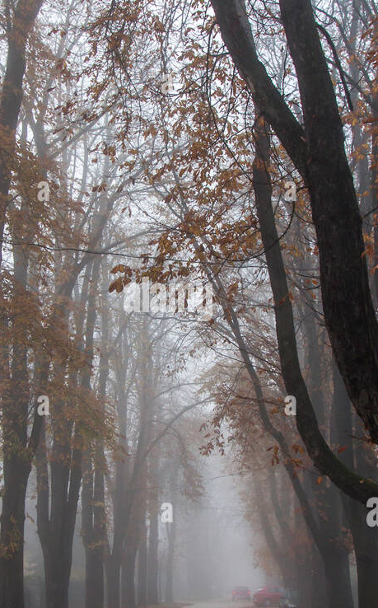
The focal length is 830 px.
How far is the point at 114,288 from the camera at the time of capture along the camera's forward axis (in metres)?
8.44

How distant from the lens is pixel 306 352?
75.8 ft

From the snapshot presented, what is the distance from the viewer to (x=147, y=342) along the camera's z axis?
33.9 meters

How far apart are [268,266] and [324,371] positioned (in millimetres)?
13599

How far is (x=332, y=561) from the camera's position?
63.6ft

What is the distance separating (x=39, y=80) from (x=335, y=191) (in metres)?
13.4

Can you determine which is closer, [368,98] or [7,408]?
[368,98]

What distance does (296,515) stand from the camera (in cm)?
2659

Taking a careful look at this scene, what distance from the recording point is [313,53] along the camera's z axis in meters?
7.92

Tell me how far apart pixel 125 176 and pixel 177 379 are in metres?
14.8

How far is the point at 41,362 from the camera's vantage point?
67.8 ft

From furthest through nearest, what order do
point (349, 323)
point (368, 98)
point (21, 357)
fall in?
point (21, 357), point (368, 98), point (349, 323)

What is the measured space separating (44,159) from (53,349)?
485 centimetres

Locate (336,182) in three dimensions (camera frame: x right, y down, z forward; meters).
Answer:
(1.30, -1.07, 7.41)

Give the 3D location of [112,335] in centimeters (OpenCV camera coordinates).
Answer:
(-353, 147, 3789)

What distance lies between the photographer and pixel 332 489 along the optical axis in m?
20.1

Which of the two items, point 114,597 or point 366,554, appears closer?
point 366,554

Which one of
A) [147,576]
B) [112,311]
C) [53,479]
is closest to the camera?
[53,479]

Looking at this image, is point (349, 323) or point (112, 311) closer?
point (349, 323)

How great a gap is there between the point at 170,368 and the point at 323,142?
24.3m

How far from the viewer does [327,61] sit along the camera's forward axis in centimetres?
802

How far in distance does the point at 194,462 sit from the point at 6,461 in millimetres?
24242

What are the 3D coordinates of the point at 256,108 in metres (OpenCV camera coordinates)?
(0.82, -2.37, 10.17)
